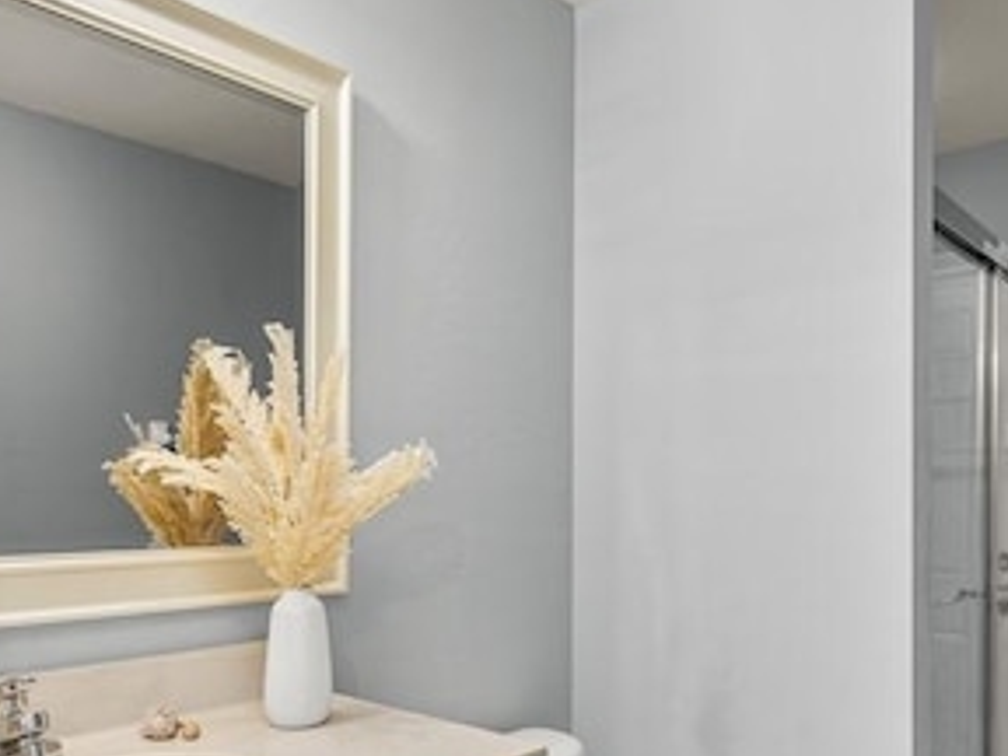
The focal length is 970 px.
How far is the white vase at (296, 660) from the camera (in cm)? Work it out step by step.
Opposite edges: (297, 589), (296, 730)
Physical size ≈ 21.6 cm
Size in the image = √((297 - 296)² + (730 - 589)²) = 141 px
Depth = focal length · physical size / size in the image = 970 · 21.6 / 141 = 148.6 cm
